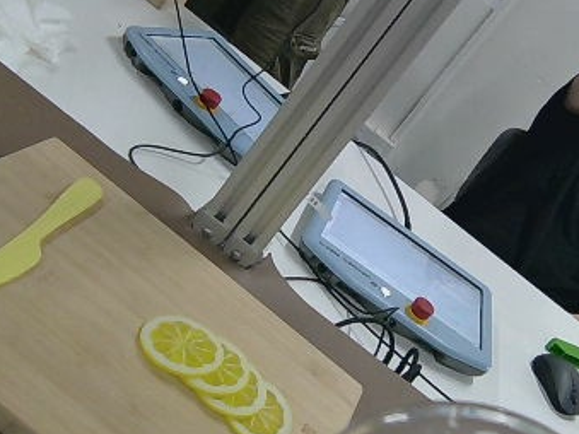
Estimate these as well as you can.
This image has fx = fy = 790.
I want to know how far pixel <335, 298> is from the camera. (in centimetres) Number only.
96.9

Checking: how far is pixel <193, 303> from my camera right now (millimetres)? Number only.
613

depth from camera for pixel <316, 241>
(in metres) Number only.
0.989

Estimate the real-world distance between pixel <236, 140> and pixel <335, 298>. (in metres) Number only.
0.253

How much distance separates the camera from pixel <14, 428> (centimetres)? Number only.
45.8

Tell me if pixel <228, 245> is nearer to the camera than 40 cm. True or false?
False.

